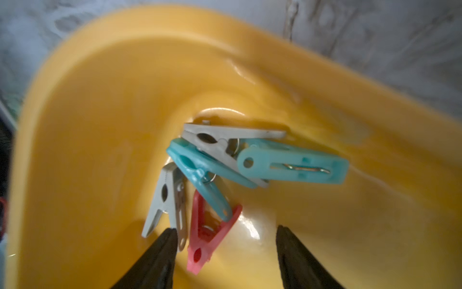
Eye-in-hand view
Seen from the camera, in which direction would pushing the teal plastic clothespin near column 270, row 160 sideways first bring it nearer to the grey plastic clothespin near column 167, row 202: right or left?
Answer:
left
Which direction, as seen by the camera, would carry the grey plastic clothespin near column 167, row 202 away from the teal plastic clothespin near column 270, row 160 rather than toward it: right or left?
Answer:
left
